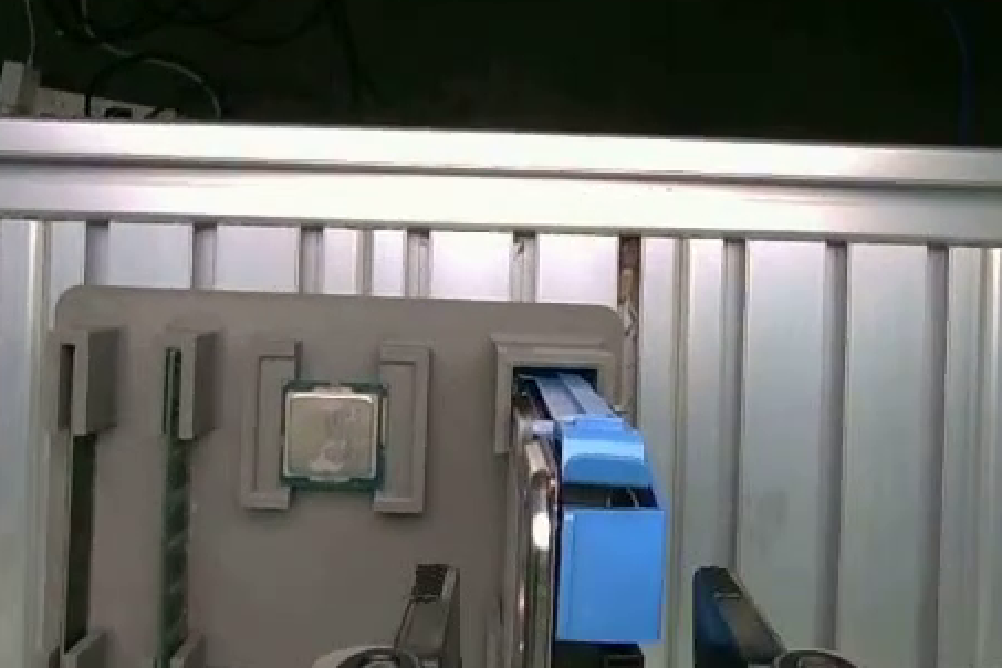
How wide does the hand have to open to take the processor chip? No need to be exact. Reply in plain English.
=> The width of the processor chip is 36 millimetres.
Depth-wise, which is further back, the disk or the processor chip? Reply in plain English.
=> Between the disk and the processor chip, the one lying at greater depth is the processor chip.
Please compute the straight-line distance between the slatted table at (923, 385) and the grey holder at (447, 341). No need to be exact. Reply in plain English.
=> Straight-line distance, the slatted table to the grey holder: 183 millimetres.
